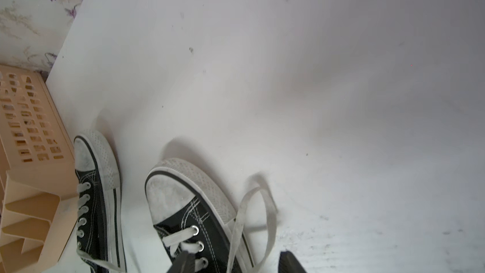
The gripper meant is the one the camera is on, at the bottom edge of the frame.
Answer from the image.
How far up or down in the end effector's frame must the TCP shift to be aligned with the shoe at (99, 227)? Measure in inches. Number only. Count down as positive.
5.3
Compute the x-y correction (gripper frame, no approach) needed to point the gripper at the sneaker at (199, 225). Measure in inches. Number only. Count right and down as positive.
-1.2, 2.0
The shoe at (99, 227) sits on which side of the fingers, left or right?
left
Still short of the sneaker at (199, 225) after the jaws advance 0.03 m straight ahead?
Yes.
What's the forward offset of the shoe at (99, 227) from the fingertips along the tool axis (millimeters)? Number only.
147
